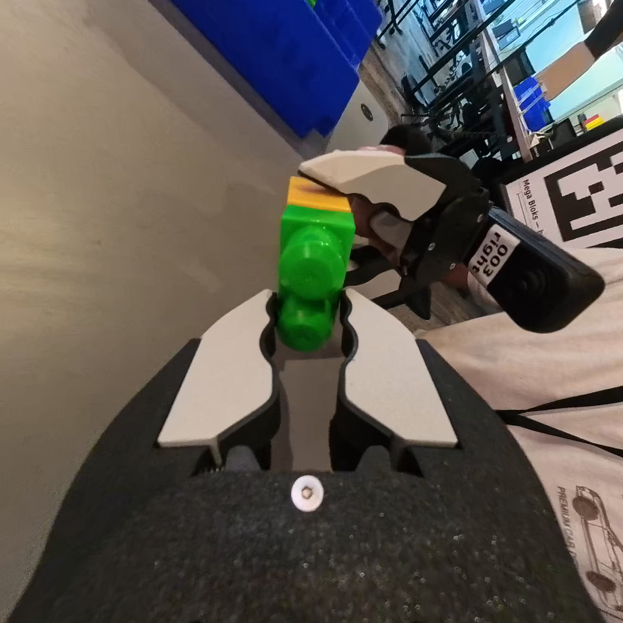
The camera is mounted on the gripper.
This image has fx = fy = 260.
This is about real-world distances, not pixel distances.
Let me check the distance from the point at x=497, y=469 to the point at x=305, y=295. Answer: 78 millimeters or so.
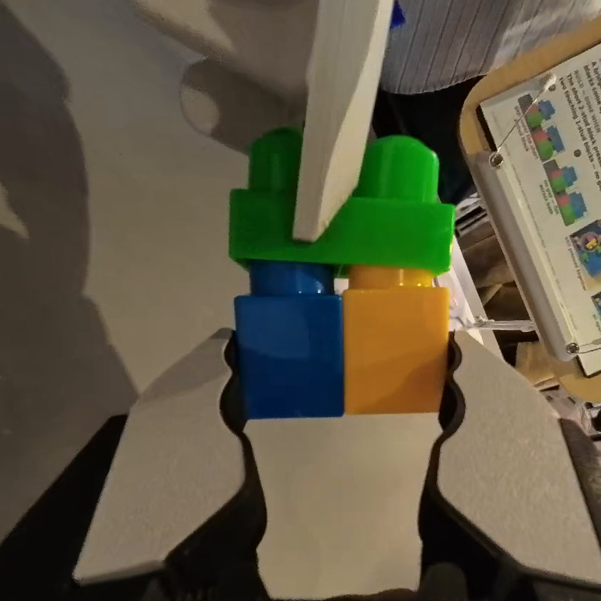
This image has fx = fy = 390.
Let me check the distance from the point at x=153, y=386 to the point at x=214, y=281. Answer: 150 millimeters or so.
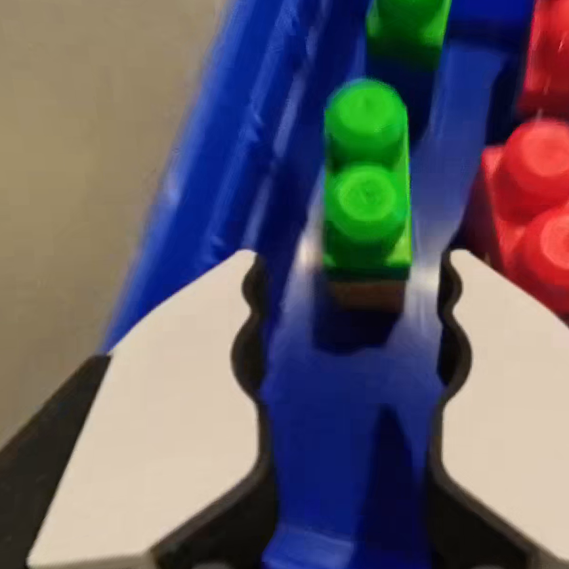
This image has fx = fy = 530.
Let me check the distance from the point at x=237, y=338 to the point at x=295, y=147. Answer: 142 millimeters or so.
